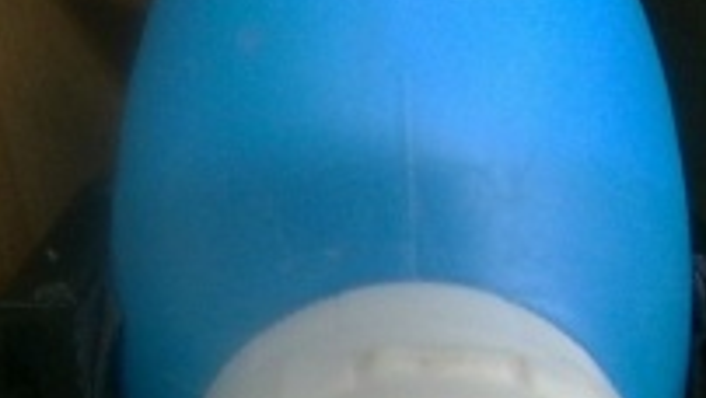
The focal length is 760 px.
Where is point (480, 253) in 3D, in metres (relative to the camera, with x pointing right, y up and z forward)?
(0.011, -0.005, 0.067)

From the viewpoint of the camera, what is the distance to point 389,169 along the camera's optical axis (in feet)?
0.217

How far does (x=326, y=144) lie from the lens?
2.62 inches

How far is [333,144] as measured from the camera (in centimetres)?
6.6

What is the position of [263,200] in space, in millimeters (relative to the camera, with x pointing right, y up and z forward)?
(-8, 0, 68)

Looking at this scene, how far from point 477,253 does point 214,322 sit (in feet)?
0.081

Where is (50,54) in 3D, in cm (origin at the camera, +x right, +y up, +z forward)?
(-4.4, 2.1, 10.7)

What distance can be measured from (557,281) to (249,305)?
1.08 inches

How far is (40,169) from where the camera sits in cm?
8.2

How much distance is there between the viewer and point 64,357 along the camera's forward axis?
0.068 meters

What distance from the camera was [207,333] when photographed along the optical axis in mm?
70

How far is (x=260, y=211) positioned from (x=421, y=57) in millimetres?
20

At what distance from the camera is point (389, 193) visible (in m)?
0.066

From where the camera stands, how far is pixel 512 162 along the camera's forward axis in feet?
0.223

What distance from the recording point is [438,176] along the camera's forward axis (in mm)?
66
